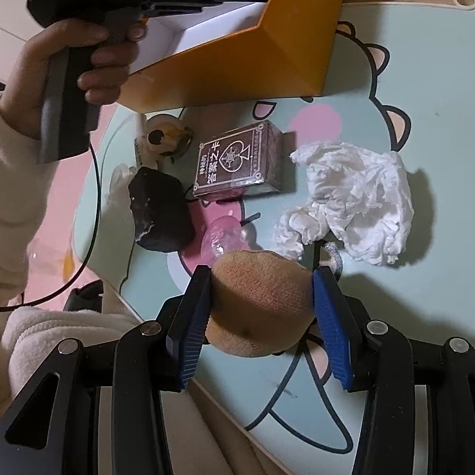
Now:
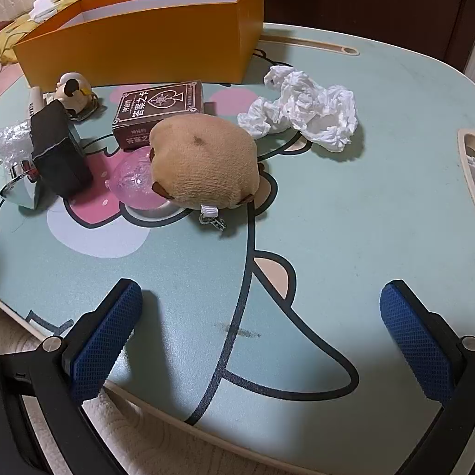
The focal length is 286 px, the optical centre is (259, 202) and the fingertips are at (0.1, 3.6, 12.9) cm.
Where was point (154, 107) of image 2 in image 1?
[224, 169]
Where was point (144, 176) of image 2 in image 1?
[225, 243]
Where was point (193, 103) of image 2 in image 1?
[258, 164]
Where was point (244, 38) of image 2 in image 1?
[303, 43]
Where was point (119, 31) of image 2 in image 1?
[186, 65]
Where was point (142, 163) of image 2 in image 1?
[225, 230]
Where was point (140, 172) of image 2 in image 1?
[222, 239]
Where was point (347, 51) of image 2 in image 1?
[460, 1]
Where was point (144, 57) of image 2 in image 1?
[212, 84]
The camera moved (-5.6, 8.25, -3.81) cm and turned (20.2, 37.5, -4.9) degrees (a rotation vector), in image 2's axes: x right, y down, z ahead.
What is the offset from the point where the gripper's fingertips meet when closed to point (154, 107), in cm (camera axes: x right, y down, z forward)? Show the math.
In image 1: (224, 169)
Lens distortion: large, but it mostly cancels out here
Corrected for the turn = (224, 169) rotated by (-20.2, -37.5, 4.9) degrees = (-29, 268)
Disparity in x = -29 - 154 = -183 px
Pixels from centre = -29 - 259 = -288 px
Depth = (focal length · move right - pixels from centre · move ahead) / disparity = (286 · (-5.6) - (-288) · (-3.81)) / (-183) = (-1601.6 - 1097.28) / (-183) = -2698.88 / (-183) = 14.7 cm
Right of the camera ≈ -6.0 cm
Down from the camera ≈ -5.4 cm
From the fingertips = (right, down, depth) - fingertips = (-6.0, -5.4, 14.7) - (0.1, 3.6, 12.9) = (-6.1, -9.0, 1.8) cm
If I closed now, would that point be between the fingertips? no
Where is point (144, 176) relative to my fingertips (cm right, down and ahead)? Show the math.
In image 1: (225, 243)
Lens distortion: small
Corrected for the turn = (225, 243) rotated by (-20.2, -37.5, 4.9) degrees = (-65, 390)
Disparity in y = 390 - 176 = 214 px
Pixels from centre = 390 - 202 = 188 px
Depth = (focal length · move down - pixels from centre · move ahead) / disparity = (286 · 8.25 - 188 · (-3.81)) / 214 = (2359.5 - (-716.28)) / 214 = 3075.78 / 214 = 14.4 cm
Right of the camera ≈ -6.2 cm
Down from the camera ≈ -1.4 cm
From the fingertips = (right, down, depth) - fingertips = (-6.2, -1.4, 14.4) - (0.1, 3.6, 12.9) = (-6.3, -5.0, 1.5) cm
If I closed now, would that point be between the fingertips? no
